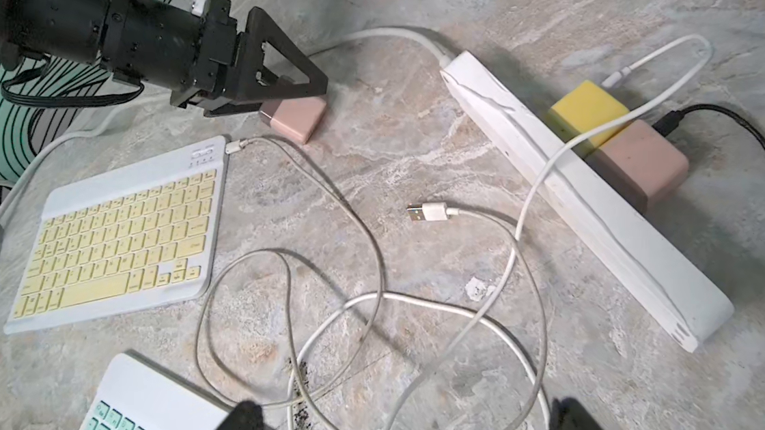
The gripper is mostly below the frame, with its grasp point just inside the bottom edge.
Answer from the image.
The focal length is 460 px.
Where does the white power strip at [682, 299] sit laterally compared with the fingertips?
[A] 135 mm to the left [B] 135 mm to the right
[B] 135 mm to the right
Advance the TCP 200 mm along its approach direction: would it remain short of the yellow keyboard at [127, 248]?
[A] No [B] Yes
[B] Yes
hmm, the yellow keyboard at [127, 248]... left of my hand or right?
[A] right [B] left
[B] left
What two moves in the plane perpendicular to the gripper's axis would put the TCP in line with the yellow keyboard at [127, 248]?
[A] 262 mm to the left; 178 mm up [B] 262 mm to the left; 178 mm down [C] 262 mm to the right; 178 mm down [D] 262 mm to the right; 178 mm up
[B] 262 mm to the left; 178 mm down
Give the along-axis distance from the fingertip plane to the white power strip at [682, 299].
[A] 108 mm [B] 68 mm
[A] 108 mm
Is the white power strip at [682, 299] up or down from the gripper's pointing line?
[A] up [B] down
[B] down
